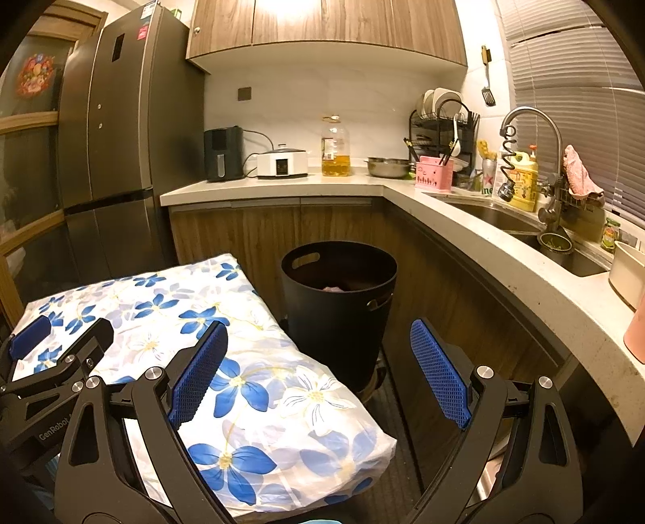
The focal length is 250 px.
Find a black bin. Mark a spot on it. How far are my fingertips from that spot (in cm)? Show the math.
Where the fingertips would meet: pixel (321, 324), depth ≈ 12.9 cm
Black bin: pixel (339, 328), depth ≈ 39.5 cm
Ahead = object depth - fingertip depth = 39.5 - 12.9 = 26.6 cm
Right of the fingertips ≈ 3.2 cm
Down from the fingertips ≈ 8.2 cm
Straight-line distance = √(ahead² + right² + down²) = √(26.6² + 3.2² + 8.2²) = 28.0 cm
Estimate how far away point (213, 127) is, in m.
1.30
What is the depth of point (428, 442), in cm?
49.3
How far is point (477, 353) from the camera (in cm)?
37.3
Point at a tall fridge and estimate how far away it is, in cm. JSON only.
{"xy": [131, 126], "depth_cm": 66.7}
